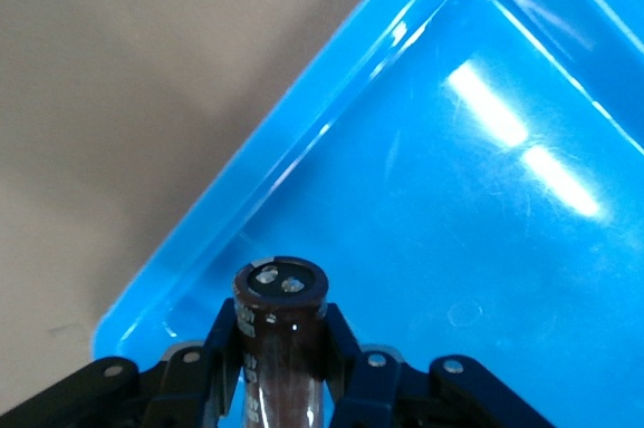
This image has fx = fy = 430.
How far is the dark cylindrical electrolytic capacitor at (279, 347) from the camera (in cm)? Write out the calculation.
Actual size ≈ 2.5 cm
Opposite edges: (243, 347), (324, 347)
Apparent size = 324 − 243 = 81 px
Distance = focal length × actual size / apparent size = 430 × 2.5 / 81 = 13.3 cm
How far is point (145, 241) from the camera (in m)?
0.208
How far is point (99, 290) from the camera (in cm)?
21.8
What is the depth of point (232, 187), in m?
0.160
